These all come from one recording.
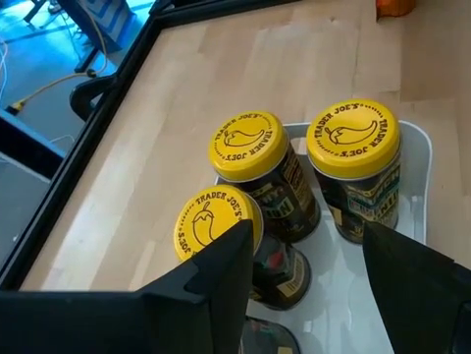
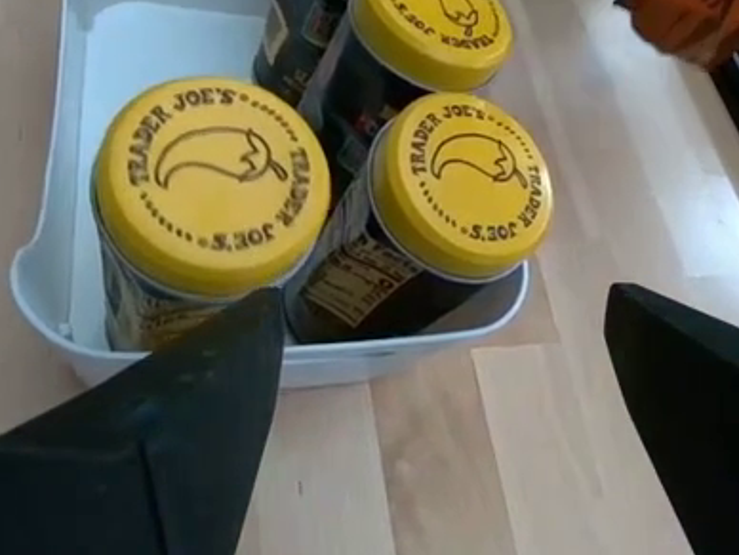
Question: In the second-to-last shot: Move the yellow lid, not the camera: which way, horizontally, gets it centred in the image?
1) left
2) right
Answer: 1) left

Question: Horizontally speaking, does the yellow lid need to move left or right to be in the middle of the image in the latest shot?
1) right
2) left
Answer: 1) right

